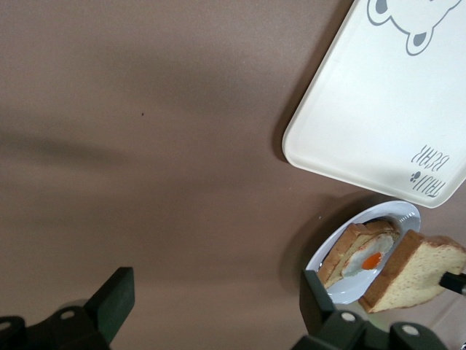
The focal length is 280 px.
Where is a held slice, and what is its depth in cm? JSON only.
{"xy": [411, 273], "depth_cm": 36.0}
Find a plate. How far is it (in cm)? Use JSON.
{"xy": [397, 215], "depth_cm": 40.9}
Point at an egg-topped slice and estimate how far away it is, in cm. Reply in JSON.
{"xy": [367, 258], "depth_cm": 39.8}
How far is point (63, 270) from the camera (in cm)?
27.6
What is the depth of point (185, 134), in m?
0.253
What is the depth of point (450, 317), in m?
0.909
